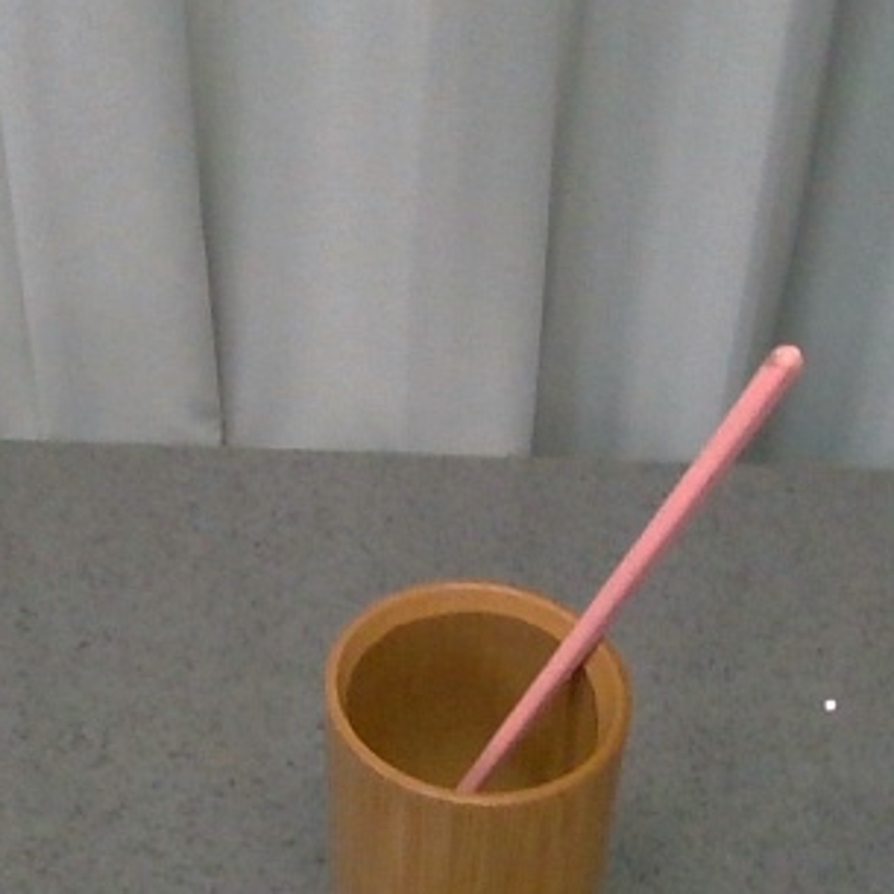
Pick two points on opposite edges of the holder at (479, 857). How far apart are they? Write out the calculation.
True size ≈ 7.2 cm
Opposite edges: (332, 838), (608, 838)
Apparent size = 608 - 332 = 276 px
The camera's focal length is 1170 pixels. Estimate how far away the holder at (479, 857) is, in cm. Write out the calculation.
Depth = focal length × true size / apparent size = 1170 × 7.2 / 276 = 30.5 cm
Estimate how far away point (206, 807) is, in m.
0.427
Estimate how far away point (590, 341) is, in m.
0.629
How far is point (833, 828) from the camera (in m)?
0.418
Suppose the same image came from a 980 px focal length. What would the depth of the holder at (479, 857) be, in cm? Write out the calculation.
Depth = focal length × true size / apparent size = 980 × 7.2 / 276 = 25.6 cm
